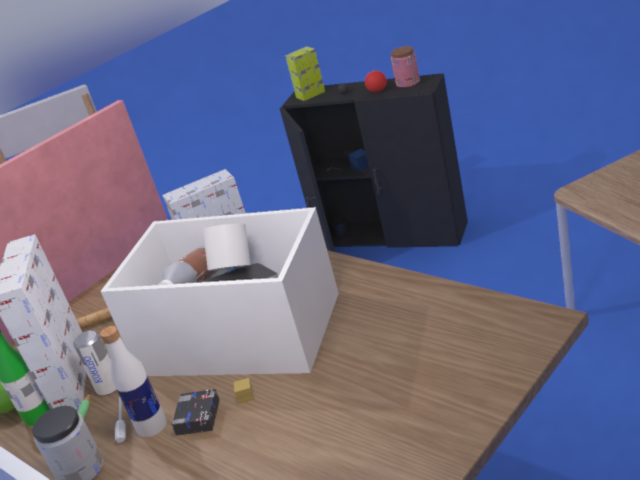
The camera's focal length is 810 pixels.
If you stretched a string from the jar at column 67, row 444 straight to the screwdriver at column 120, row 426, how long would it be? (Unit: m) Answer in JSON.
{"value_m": 0.15}
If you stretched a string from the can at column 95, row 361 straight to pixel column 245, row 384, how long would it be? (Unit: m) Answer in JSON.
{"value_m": 0.32}
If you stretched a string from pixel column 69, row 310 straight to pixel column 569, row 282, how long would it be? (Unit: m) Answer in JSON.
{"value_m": 1.54}
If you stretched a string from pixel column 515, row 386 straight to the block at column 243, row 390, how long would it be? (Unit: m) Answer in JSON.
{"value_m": 0.50}
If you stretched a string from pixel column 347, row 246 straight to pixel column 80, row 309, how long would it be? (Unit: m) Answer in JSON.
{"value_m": 1.51}
